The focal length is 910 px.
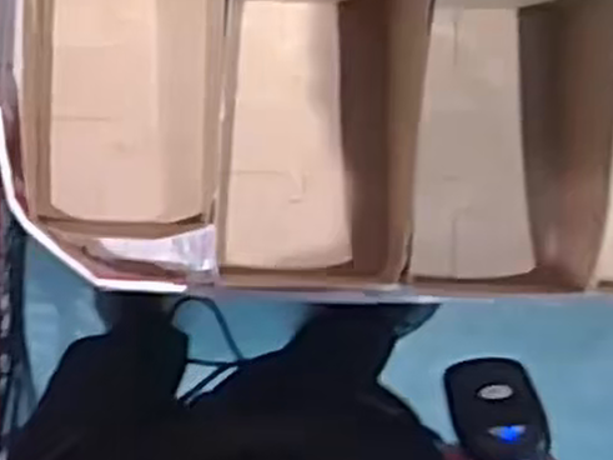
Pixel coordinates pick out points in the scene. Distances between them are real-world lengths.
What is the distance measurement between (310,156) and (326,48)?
96mm

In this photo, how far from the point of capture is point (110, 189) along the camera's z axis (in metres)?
0.791

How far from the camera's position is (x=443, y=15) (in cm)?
83.4

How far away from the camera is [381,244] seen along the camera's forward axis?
32.51 inches

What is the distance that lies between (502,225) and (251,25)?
279 mm

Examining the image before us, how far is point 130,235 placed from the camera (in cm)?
79.9

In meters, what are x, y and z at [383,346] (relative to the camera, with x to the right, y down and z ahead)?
(0.108, 0.173, 1.468)

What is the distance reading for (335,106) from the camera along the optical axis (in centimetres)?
81.6

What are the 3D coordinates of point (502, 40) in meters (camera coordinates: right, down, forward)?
(0.166, -0.167, 0.839)

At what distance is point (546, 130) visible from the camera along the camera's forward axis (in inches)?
34.27

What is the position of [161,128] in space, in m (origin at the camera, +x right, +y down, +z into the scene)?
(-0.126, -0.089, 0.794)

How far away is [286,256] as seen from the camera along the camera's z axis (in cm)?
81.8

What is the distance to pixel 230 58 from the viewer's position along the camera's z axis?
31.21 inches

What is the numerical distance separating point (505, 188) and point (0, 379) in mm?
529

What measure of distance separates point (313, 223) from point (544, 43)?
257 millimetres

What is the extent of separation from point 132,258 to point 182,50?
0.189 meters

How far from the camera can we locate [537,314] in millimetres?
1639
